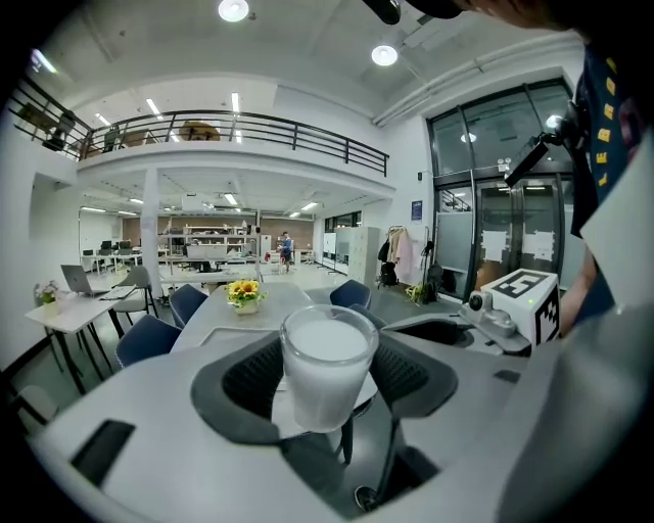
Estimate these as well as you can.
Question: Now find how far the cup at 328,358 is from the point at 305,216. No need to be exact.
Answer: 577 centimetres.

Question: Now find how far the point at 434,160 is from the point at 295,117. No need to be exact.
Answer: 309 centimetres.

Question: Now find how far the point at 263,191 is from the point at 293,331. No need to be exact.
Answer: 449 centimetres.

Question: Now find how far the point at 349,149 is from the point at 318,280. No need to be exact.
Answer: 343 centimetres.

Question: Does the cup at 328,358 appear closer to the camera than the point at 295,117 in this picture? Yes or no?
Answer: Yes.

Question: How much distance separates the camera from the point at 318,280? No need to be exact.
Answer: 431 centimetres.

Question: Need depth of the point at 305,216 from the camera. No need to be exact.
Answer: 556 centimetres.

